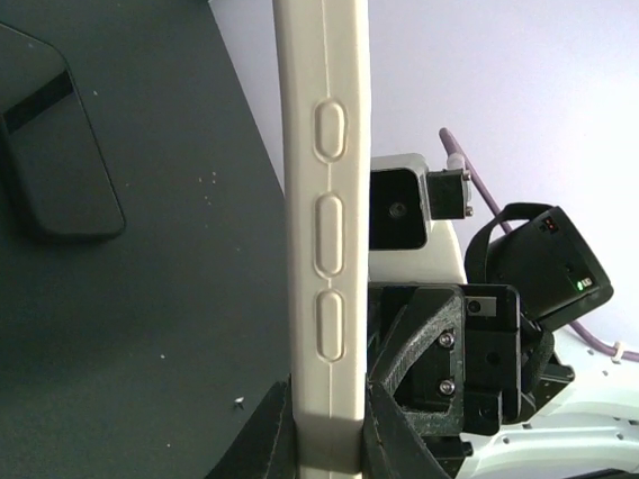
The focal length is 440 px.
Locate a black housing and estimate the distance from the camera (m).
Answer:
(548,261), 0.256 m

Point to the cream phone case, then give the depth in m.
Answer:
(325,204), 0.063 m

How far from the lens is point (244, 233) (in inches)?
20.72

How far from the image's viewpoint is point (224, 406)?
1.179 ft

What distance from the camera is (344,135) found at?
0.061 metres

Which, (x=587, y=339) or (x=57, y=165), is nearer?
(x=57, y=165)

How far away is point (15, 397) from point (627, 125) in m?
0.786

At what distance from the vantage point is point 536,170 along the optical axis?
68.2cm

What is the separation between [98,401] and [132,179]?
0.607ft

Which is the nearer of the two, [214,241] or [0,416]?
[0,416]

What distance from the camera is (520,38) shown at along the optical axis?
68.7cm

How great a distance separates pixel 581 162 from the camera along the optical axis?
0.665 metres

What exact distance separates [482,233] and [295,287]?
0.858 feet

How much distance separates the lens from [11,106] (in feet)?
0.876

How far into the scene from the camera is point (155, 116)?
0.440m

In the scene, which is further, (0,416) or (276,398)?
(0,416)

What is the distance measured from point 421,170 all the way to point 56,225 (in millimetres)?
213

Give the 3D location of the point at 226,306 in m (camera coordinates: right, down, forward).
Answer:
(-0.089, 0.065, 0.424)

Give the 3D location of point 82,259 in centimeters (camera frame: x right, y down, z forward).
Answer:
(-15.3, 1.3, 28.4)
